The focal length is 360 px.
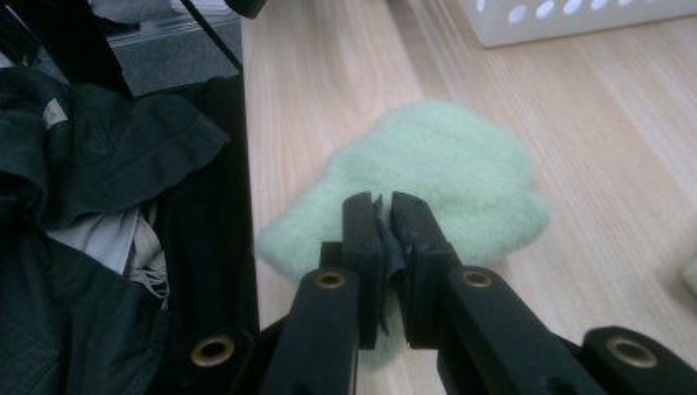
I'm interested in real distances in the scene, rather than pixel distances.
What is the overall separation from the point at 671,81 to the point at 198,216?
0.968ft

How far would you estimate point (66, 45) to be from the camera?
356 millimetres

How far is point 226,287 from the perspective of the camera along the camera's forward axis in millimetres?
236

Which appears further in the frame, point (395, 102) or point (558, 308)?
point (395, 102)

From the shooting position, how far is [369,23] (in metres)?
0.223

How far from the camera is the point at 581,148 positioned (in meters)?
0.170

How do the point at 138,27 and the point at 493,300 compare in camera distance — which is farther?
the point at 138,27

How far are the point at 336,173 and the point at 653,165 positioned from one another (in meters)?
0.148

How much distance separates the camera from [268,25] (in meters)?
0.228

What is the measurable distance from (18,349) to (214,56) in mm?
1070

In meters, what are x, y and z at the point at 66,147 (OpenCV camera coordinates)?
(-0.210, -0.039, 0.265)

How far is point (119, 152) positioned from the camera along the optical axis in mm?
273

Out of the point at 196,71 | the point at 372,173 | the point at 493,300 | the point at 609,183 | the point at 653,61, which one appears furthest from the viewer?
the point at 196,71

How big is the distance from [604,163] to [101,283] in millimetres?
293

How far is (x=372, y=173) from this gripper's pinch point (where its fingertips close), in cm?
2.9

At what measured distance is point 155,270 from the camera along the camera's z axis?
260mm

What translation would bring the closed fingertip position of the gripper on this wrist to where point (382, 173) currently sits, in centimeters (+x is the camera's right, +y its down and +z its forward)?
(0.4, -1.8, 2.4)

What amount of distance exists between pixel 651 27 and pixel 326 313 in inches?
10.15

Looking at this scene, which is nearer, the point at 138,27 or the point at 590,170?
the point at 590,170

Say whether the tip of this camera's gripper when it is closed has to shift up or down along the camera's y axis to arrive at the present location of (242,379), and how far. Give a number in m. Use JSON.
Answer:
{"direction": "down", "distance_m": 0.019}

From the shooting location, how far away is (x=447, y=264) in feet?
0.254

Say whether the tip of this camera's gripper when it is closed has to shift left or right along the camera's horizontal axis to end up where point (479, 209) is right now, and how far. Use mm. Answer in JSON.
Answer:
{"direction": "right", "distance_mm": 42}

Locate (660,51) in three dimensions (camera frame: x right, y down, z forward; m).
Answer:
(0.172, -0.081, 0.195)

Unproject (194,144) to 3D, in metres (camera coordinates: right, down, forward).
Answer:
(-0.120, -0.043, 0.280)

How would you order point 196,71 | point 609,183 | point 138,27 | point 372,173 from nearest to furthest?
point 372,173
point 609,183
point 196,71
point 138,27

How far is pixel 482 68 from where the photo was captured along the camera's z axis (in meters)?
0.199
